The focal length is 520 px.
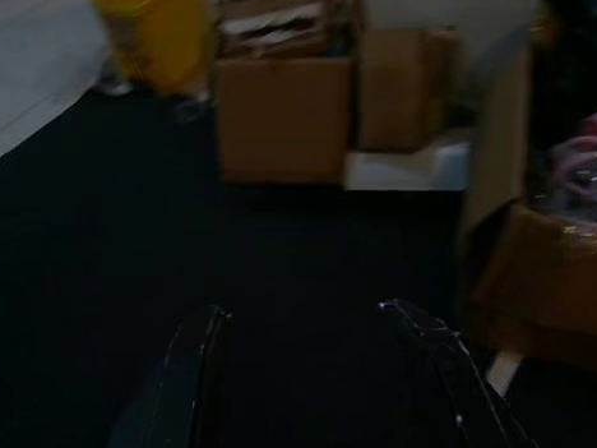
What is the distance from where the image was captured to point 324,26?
36.69 inches

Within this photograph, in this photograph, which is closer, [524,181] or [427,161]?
[524,181]

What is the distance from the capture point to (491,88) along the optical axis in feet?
2.84

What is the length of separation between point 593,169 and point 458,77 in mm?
484

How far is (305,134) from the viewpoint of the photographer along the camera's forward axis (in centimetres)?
100.0

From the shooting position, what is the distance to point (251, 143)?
1.03 metres

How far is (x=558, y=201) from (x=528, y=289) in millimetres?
121

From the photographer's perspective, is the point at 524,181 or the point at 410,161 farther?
the point at 410,161

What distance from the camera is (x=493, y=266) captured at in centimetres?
67.4

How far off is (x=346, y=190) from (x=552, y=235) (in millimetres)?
555

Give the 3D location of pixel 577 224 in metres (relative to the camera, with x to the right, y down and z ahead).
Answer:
(0.306, 0.001, 0.594)

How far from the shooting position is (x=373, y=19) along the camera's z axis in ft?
3.65

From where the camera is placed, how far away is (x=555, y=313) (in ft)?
2.31

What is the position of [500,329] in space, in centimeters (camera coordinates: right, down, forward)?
(30.6, 16.1, 80.3)

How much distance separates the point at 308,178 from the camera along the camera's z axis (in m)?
1.04

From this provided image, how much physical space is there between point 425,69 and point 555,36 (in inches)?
7.83

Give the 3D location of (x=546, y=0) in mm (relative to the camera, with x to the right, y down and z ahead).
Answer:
(364, -327, 810)

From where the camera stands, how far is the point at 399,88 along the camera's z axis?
92.8 centimetres

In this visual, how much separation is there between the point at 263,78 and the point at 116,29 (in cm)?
56.9

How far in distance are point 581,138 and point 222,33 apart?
61.5 centimetres

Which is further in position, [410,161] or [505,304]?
[410,161]
